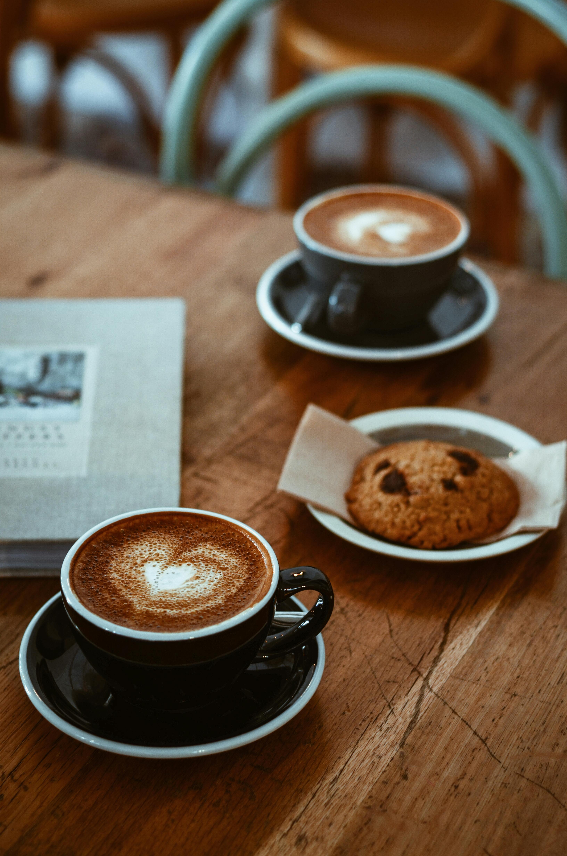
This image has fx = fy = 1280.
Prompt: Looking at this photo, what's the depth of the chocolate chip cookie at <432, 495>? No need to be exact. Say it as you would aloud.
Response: Seventy-two centimetres.

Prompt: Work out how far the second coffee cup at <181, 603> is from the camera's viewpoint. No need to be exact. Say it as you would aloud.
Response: Fifty-eight centimetres.

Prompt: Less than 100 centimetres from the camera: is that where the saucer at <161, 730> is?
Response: Yes.

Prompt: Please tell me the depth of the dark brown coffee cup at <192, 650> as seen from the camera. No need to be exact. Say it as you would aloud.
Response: Fifty-six centimetres.

